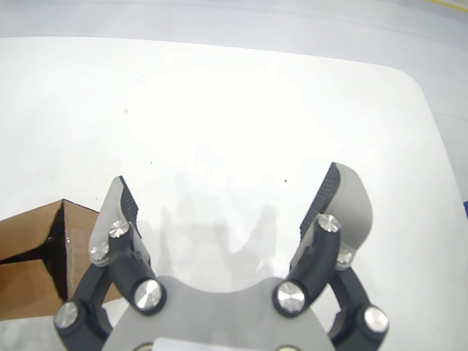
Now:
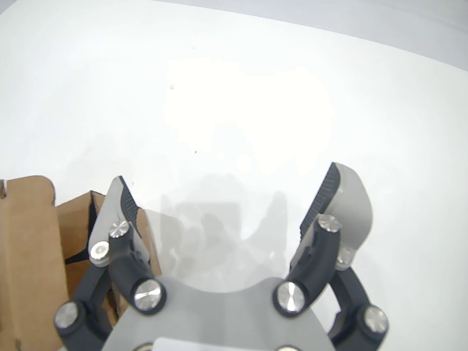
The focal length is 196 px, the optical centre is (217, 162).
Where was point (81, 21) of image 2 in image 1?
[38, 61]
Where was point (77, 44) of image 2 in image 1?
[35, 82]
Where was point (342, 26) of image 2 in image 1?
[285, 41]
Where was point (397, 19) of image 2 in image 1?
[332, 30]
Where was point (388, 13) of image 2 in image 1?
[323, 25]
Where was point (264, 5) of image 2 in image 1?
[214, 30]
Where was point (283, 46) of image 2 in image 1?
[219, 66]
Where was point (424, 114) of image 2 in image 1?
[337, 106]
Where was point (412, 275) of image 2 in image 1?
hidden
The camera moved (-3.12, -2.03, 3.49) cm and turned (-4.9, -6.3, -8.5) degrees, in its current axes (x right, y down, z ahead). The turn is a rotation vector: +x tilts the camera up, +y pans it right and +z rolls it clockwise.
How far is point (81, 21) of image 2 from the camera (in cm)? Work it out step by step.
Match in image 1: (38, 61)
Lens distortion: too large to triangulate
Depth ~ 34.0 cm
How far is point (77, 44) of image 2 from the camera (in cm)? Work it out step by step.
Match in image 1: (35, 82)
Lens distortion: too large to triangulate
Depth ~ 31.4 cm
